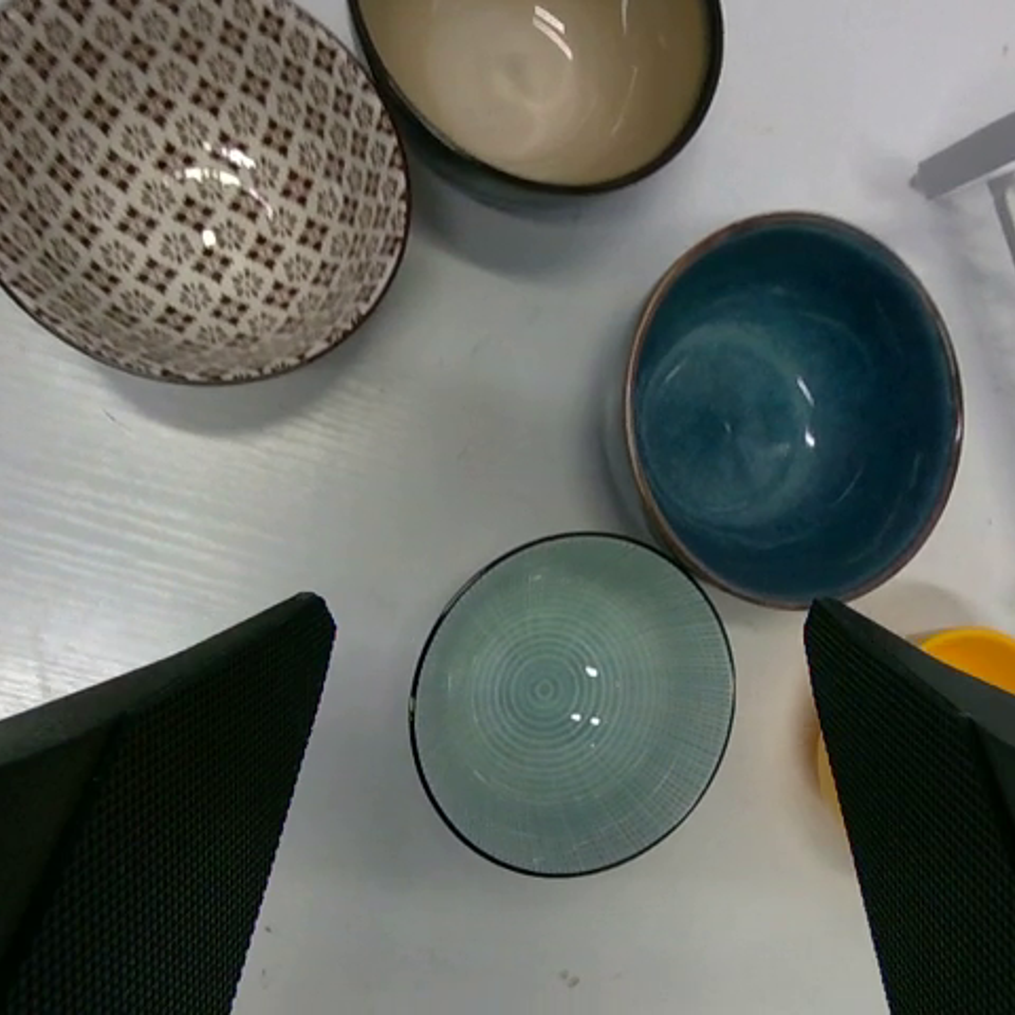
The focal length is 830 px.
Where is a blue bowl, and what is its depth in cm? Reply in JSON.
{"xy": [796, 396], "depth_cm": 35.6}
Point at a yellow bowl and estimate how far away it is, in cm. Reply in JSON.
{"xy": [984, 654], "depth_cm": 34.5}
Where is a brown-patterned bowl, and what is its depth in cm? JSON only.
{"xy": [180, 170], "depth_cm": 26.7}
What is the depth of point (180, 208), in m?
0.268
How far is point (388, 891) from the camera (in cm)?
30.4
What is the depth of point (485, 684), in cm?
30.9
